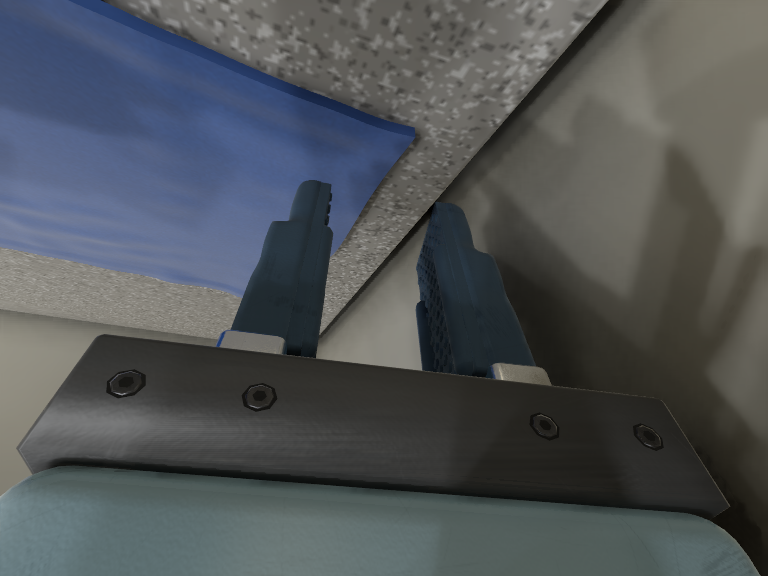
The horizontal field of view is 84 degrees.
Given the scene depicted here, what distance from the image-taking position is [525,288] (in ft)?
0.461

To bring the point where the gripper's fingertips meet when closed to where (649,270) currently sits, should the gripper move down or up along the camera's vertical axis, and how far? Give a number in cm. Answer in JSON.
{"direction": "down", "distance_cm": 1.8}

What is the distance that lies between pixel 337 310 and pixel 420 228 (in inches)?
7.08

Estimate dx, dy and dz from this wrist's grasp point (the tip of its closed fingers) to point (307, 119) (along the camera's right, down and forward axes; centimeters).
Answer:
(-2.5, -3.9, 0.1)

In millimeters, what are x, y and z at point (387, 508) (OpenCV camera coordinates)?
(0, 26, 51)

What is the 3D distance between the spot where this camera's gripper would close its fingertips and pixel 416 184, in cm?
5.3

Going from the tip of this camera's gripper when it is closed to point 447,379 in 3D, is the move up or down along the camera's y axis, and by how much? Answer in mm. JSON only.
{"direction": "down", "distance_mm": 37}

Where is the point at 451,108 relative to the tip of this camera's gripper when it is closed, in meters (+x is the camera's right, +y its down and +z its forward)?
(0.026, -0.041, -0.004)

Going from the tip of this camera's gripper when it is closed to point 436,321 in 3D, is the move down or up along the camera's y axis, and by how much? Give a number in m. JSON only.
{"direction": "down", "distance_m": 0.031}

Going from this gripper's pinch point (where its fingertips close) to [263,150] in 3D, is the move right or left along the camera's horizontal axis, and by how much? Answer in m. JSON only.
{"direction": "left", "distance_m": 0.047}

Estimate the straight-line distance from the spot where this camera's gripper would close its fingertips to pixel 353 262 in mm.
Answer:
142

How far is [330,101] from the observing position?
0.485 feet

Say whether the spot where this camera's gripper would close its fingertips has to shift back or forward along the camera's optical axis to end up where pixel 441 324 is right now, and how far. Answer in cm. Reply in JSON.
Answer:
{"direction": "back", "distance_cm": 3.6}

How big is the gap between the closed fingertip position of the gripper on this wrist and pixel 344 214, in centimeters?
7.0

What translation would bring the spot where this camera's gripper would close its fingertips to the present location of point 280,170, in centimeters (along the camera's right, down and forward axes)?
(-4.3, -3.0, 3.5)

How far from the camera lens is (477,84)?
137mm

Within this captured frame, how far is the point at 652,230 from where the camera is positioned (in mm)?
97

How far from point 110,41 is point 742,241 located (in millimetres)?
168

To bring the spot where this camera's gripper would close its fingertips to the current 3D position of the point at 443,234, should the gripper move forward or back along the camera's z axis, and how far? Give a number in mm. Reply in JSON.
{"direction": "back", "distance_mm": 23}

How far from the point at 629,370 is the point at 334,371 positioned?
0.069 m
